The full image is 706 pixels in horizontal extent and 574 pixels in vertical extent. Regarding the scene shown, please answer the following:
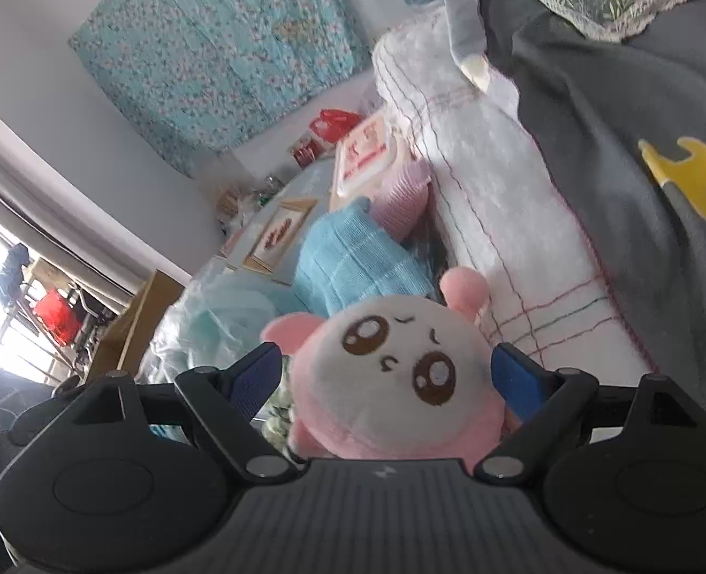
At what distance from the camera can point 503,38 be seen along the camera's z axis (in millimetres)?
346

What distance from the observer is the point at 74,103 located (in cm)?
148.2

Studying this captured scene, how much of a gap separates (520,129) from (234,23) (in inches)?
68.77

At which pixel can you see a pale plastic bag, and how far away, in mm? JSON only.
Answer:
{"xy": [219, 325], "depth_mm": 340}

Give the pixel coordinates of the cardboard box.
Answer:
(134, 323)

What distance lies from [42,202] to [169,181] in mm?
712

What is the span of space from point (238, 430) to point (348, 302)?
0.199 m

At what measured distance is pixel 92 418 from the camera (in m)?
0.070

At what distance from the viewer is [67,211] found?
149.3 centimetres

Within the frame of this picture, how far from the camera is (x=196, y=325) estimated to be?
343mm

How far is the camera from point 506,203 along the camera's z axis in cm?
22.9

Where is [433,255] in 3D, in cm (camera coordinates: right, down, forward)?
(5.8, -2.2, 28.5)

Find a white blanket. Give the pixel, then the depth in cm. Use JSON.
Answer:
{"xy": [487, 186], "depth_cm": 24.6}

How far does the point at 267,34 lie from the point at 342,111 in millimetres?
516

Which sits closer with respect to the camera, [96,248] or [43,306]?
[96,248]

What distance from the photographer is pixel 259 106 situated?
5.832 ft

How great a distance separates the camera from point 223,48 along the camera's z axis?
5.104 feet

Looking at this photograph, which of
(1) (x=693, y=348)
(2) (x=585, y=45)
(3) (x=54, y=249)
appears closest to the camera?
(1) (x=693, y=348)

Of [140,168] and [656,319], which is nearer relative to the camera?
[656,319]

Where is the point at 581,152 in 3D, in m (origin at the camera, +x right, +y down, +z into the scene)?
(0.143, -0.083, 0.213)
